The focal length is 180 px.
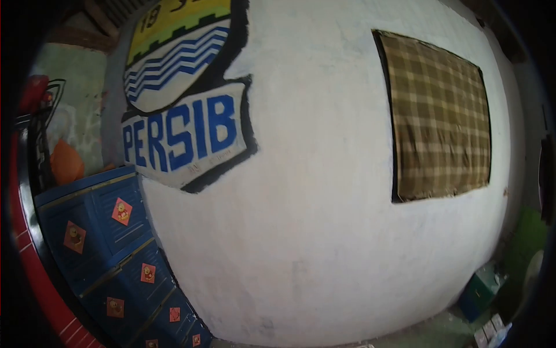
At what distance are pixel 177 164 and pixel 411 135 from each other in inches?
42.38

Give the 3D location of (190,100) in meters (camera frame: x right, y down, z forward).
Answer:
(-0.413, -0.361, 0.678)

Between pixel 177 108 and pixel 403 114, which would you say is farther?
pixel 177 108

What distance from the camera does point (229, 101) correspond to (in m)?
0.661

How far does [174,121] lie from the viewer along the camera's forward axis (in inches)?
27.86

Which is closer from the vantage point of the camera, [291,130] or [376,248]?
[291,130]

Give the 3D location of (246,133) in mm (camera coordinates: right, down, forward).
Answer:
(-138, -183, 681)

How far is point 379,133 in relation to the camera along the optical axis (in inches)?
24.34

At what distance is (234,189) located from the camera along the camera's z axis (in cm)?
74.1

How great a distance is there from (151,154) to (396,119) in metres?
1.192

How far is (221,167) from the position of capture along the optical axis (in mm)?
721

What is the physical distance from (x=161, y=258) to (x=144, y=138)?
2.409 feet

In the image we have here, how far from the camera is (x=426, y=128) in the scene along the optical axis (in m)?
0.578

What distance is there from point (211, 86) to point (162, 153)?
0.419 m

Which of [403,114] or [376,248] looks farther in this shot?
[376,248]

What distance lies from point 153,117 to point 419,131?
4.241 feet

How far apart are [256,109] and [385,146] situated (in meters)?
0.536

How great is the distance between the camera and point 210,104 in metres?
0.671

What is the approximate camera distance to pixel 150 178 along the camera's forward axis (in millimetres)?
793

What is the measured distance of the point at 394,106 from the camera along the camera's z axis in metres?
0.581

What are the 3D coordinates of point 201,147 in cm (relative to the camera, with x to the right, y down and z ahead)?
(-34.9, -13.9, 71.5)
